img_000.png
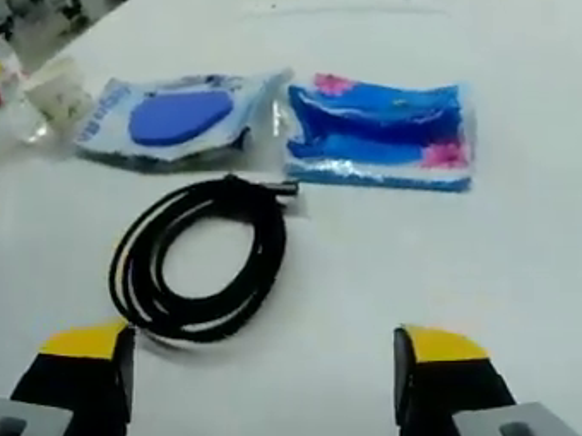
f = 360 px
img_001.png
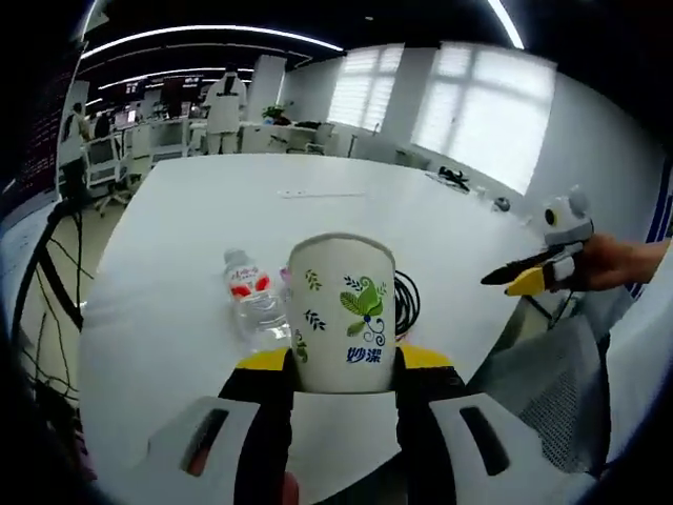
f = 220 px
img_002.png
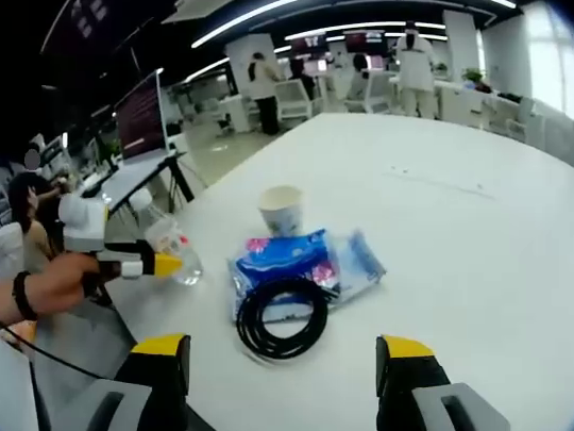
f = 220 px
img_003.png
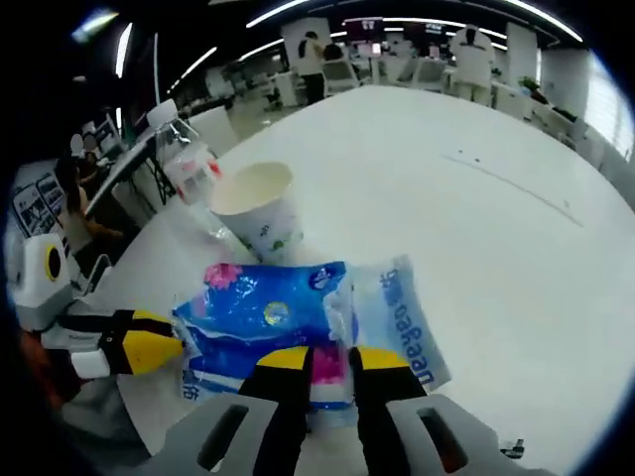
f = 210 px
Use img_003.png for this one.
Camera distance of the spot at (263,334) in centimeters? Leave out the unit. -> 12.5
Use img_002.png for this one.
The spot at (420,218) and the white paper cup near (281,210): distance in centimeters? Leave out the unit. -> 25.5
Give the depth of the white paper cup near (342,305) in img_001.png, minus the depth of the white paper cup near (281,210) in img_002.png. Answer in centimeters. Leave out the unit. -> -22.5
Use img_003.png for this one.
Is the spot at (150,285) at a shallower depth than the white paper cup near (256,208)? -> No.
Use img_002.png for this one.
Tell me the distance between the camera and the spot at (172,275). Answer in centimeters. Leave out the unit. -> 30.5
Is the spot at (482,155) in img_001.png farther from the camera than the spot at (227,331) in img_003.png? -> Yes.
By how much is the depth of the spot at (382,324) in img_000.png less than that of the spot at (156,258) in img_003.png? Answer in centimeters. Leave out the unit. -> 7.2
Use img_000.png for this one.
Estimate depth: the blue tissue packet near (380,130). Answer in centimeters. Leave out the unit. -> 24.5
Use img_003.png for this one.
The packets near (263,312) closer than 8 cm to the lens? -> No.
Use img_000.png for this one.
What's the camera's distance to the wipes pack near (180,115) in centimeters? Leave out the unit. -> 31.0
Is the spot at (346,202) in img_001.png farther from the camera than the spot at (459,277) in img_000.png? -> Yes.
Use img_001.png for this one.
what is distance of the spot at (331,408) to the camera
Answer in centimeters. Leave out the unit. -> 17.9
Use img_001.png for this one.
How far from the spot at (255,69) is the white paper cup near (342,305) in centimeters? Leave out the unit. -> 657.9
